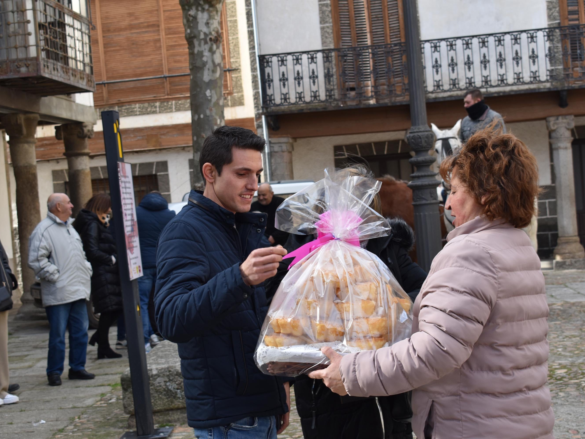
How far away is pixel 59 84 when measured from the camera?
33.9 ft

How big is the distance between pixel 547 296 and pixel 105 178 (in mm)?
11150

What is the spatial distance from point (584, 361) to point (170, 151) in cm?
1192

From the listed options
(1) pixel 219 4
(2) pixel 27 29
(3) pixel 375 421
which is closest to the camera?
(3) pixel 375 421

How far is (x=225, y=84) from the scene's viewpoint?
15336 mm

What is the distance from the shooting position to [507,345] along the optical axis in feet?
6.10

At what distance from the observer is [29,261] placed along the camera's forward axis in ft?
21.3

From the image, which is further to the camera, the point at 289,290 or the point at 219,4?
the point at 219,4

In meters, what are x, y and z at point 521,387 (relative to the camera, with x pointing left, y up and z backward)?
(-0.65, -0.48, -1.88)

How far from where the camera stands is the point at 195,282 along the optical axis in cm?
207

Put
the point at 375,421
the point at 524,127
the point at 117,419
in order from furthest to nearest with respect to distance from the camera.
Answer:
the point at 524,127 > the point at 117,419 > the point at 375,421

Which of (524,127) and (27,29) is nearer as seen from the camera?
(27,29)

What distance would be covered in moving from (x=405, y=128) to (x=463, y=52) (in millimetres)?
1996

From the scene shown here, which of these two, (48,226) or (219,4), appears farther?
(219,4)

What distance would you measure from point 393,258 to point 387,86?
11847mm

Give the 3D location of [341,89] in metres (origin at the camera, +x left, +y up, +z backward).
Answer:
(-1.05, 2.79, -14.39)

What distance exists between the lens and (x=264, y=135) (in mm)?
14545

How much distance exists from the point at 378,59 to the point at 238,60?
320cm

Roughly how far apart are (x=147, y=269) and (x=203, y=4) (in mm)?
3172

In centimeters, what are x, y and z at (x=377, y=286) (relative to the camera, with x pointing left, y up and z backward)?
(-28, -22, -223)

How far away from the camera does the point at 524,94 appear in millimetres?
13887

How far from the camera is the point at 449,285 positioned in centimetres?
178

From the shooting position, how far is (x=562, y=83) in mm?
13632
